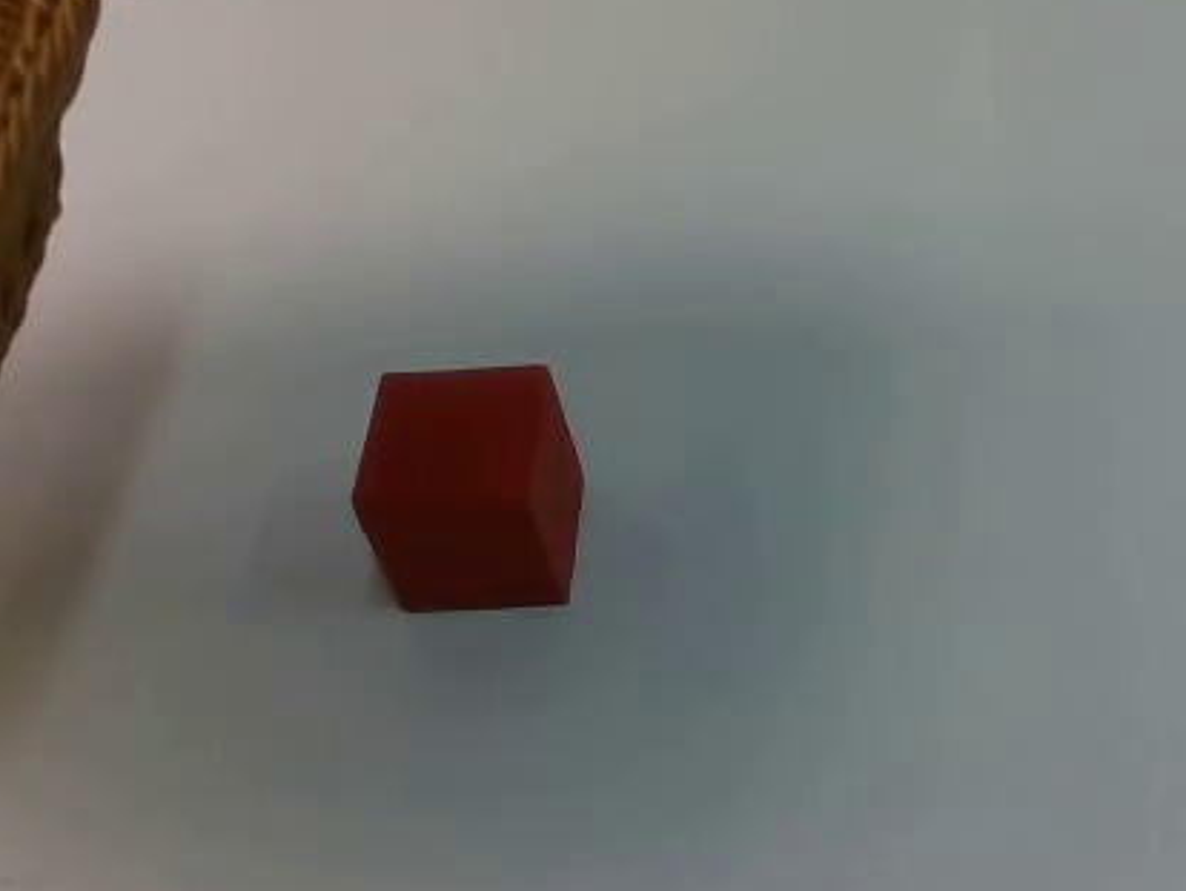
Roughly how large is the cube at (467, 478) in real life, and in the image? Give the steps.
Actual size ≈ 6.8 cm
Endpoints: (461, 371), (475, 609)
Apparent size = √((475 - 461)² + (609 - 371)²) = 238 px
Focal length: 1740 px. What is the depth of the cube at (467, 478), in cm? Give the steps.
Depth = focal length × actual size / apparent size = 1740 × 6.8 / 238 = 49.7 cm
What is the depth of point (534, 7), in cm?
70.2
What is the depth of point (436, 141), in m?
0.653
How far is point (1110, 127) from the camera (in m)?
0.608
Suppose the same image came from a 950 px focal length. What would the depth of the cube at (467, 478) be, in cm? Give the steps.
Depth = focal length × actual size / apparent size = 950 × 6.8 / 238 = 27.1 cm
